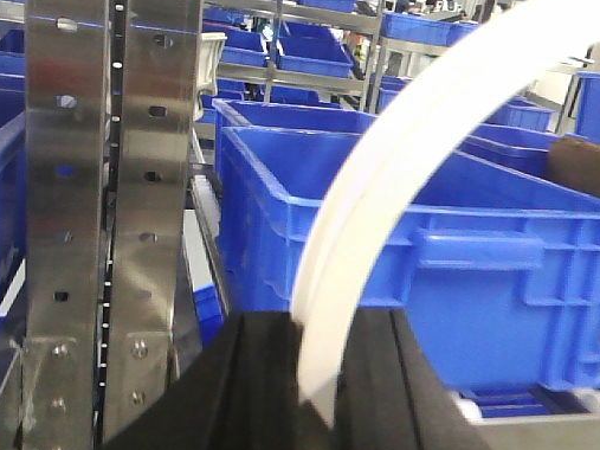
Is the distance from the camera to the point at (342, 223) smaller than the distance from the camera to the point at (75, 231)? yes
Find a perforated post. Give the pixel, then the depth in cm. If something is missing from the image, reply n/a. (101, 184), 41.2 cm
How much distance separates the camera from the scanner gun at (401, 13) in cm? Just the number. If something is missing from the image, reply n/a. n/a
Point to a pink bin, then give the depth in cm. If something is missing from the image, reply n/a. n/a
